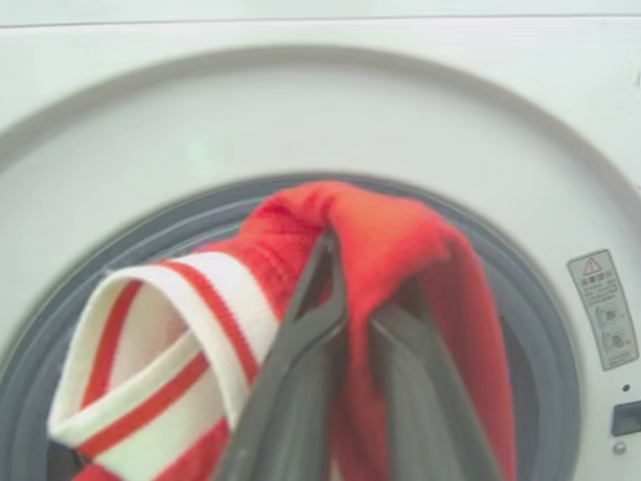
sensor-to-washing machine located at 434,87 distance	0.24 meters
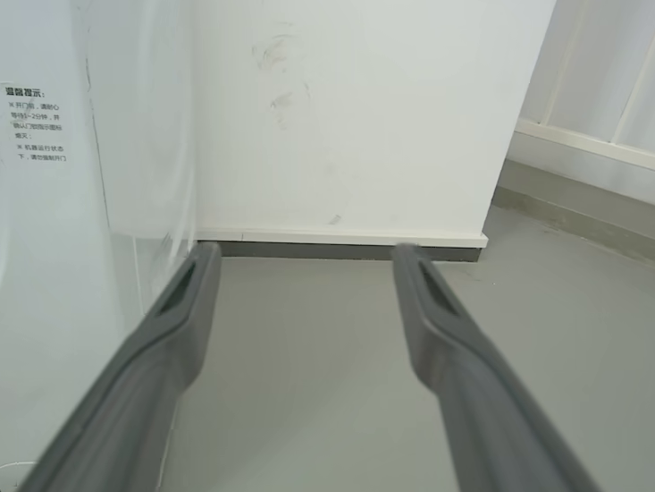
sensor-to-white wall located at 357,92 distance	0.89 meters
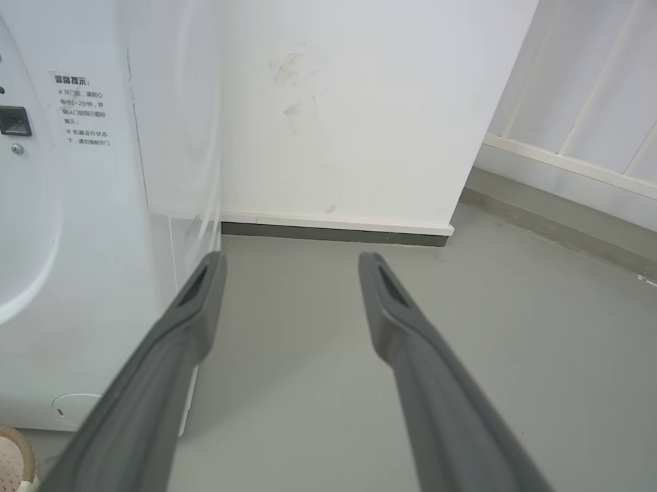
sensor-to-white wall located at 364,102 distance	0.84 meters
